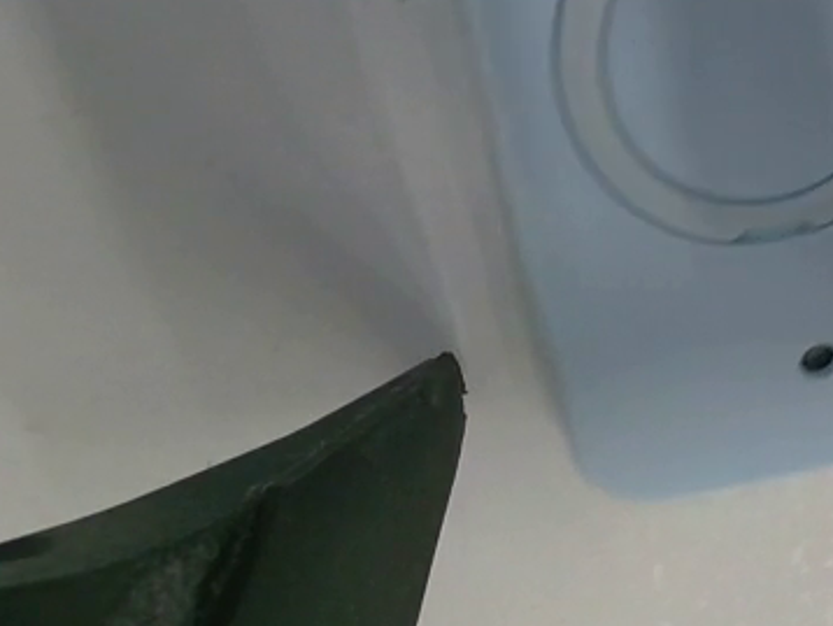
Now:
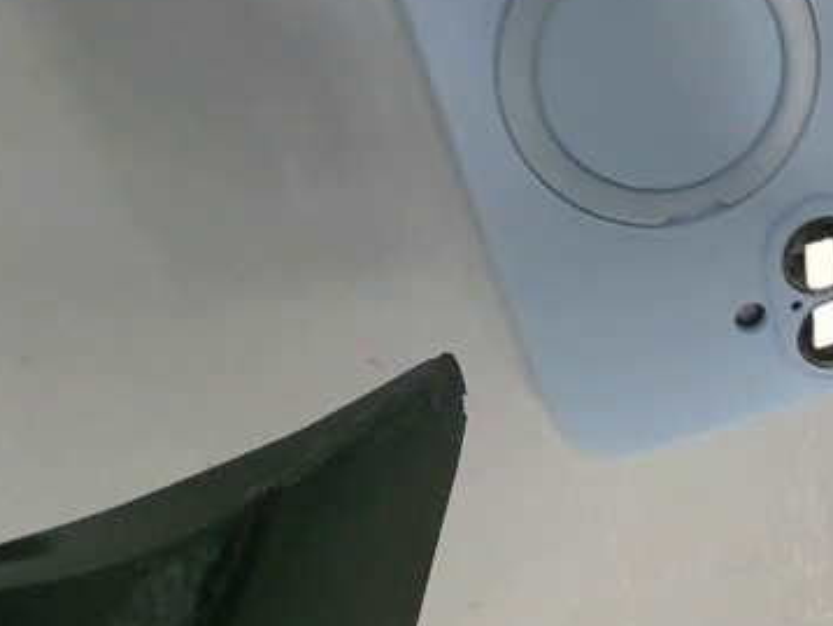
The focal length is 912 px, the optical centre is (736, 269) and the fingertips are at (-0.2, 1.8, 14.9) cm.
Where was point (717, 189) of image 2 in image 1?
[804, 206]
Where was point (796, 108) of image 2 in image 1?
out of view
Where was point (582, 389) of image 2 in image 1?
[613, 419]
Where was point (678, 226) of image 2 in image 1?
[750, 245]
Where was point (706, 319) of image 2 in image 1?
[766, 357]
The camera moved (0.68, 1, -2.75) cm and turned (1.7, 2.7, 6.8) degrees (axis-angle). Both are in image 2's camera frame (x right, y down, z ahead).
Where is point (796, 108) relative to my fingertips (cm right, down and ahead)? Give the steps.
Same point in image 1: out of view, so can't triangulate
Depth ~ 17.7 cm
Right of the camera = (x - centre x) * depth / focal length = (796 - 736) * 17.7 / 912 = 1.2 cm
Down from the camera = (y - centre y) * depth / focal length = (108 - 269) * 17.7 / 912 = -3.1 cm
From the fingertips = (right, down, depth) - fingertips = (1.2, -3.1, 17.7) - (-0.2, 1.8, 14.9) = (1.4, -4.9, 2.8) cm
Between the fingers? no
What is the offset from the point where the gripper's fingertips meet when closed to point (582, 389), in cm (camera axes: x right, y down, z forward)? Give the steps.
Same point in image 1: (613, 419)
Lens distortion: small
Corrected for the turn = (613, 419) rotated by (-1.7, -2.7, -6.8) degrees = (589, 464)
Parallax in y = 464 - 389 = 75 px
Pixels from centre = 464 - 269 = 195 px
Depth = (focal length * move down - pixels from centre * move ahead) / parallax = (912 * 1 - 195 * (-2.75)) / 75 = (912 - (-536.25)) / 75 = 1448.25 / 75 = 19.3 cm
Right of the camera = (x - centre x) * depth / focal length = (582 - 736) * 19.3 / 912 = -3.3 cm
Down from the camera = (y - centre y) * depth / focal length = (389 - 269) * 19.3 / 912 = 2.5 cm
From the fingertips = (right, down, depth) - fingertips = (-3.3, 2.5, 19.3) - (-0.2, 1.8, 14.9) = (-3.1, 0.7, 4.4) cm
Between the fingers? no
